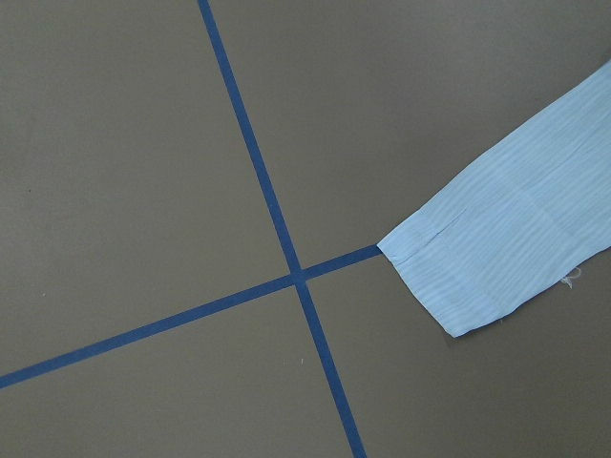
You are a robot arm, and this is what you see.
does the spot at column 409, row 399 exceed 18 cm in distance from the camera yes
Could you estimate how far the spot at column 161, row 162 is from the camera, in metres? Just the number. 0.412
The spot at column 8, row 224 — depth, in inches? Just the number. 16.1
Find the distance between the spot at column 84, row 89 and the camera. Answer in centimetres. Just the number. 43.0
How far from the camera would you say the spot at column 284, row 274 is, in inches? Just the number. 15.3
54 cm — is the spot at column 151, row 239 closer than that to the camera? yes
